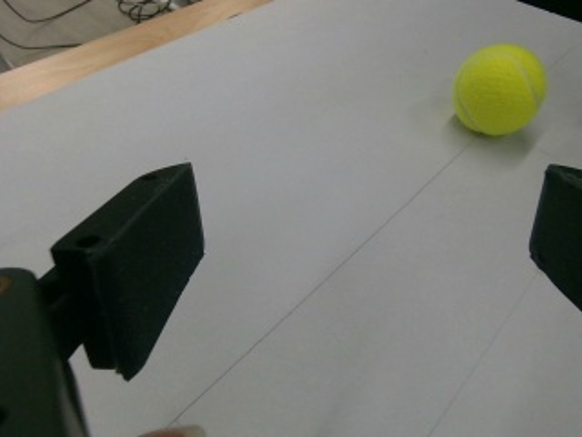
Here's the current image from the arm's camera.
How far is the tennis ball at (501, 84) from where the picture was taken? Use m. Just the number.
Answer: 0.276
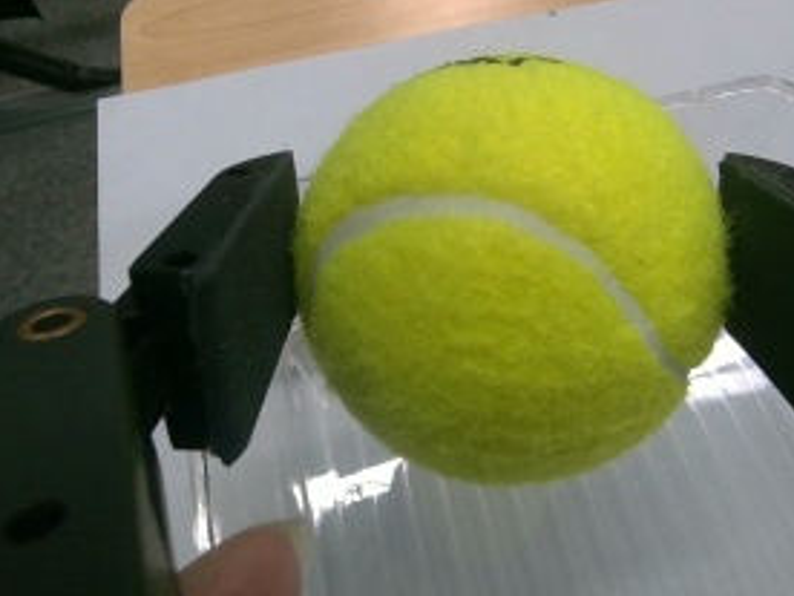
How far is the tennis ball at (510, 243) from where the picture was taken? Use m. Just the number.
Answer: 0.065
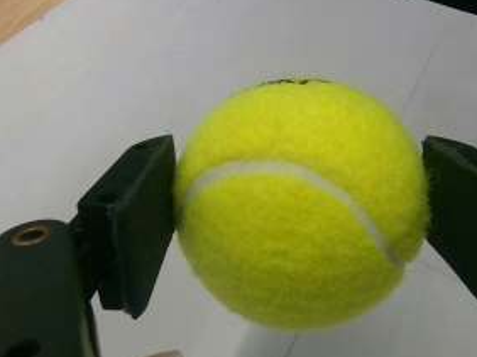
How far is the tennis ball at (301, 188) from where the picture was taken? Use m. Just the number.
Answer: 0.065
